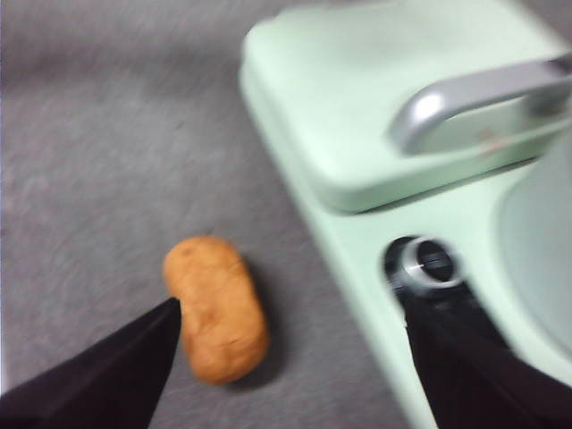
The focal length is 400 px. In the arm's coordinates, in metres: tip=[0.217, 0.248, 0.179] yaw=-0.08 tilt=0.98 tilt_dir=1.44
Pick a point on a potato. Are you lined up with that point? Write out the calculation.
Potato: at (223, 326)
Where the gripper would land if it went straight down: (269, 405)
Error right in the image: about -0.030 m
Error up in the image: about 0.033 m
Image right, in the arm's axes = (cos(yaw), sin(yaw)) = (cos(-0.08), sin(-0.08)) = (0.997, -0.080)
Image up, in the arm's axes = (-sin(yaw), cos(yaw)) = (0.080, 0.997)
Move = error right * image right + error up * image up = -0.030 * (0.997, -0.080) + 0.033 * (0.080, 0.997) = (-0.027, 0.035) m
New position = tip + move = (0.217, 0.248) + (-0.027, 0.035) = (0.190, 0.283) m
Distance to move = sqrt((-0.027)^2 + 0.035^2) = 0.044 m
Lined up (within 0.02 m)? 0.044 >= 0.02, so no
